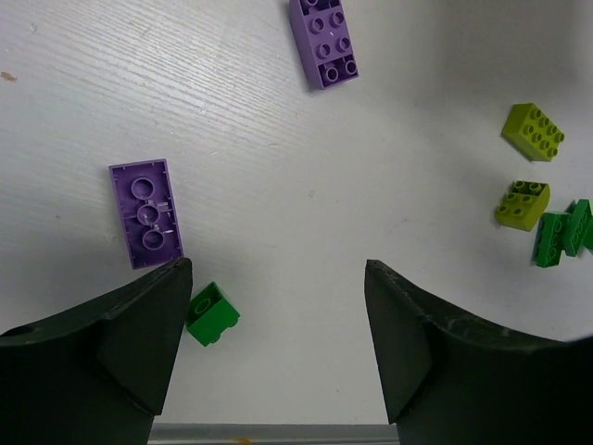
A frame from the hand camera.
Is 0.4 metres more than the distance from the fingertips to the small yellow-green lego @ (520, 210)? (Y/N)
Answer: Y
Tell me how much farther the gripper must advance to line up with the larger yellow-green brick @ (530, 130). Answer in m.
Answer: 0.209 metres
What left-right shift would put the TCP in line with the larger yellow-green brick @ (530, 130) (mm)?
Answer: Right by 234 millimetres
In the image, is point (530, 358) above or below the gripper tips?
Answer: Below
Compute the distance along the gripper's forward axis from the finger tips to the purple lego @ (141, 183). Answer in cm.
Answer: 7.3 centimetres
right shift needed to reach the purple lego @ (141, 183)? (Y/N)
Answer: N
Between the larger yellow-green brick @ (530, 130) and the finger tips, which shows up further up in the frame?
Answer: The larger yellow-green brick @ (530, 130)
